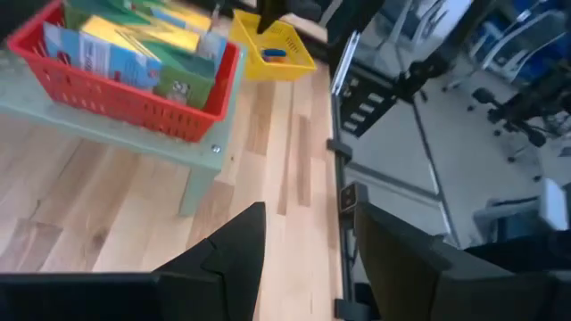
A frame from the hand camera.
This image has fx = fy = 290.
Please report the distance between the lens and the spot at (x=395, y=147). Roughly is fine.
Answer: 232 cm.
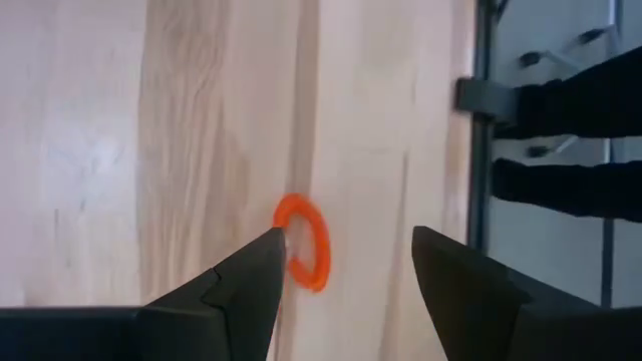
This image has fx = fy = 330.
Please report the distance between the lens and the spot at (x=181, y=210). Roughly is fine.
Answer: 19 cm.
